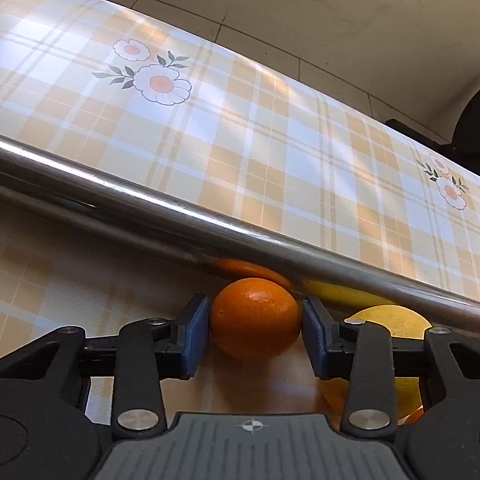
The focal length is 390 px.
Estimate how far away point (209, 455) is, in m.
0.05
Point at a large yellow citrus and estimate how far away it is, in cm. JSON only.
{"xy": [402, 321], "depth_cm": 15.8}
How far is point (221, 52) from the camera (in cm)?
30.0
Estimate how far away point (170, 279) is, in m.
0.18
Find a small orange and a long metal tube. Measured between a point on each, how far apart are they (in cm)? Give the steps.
Small orange: pixel (256, 319), depth ≈ 14.0 cm
Long metal tube: pixel (60, 189), depth ≈ 15.1 cm
Difference across the image ≈ 9.5 cm
Depth difference = 15.1 − 14.0 = 1.1 cm
Straight-line distance = √(difference across the image² + depth difference²) = √(9.5² + 1.1²) = 9.6 cm
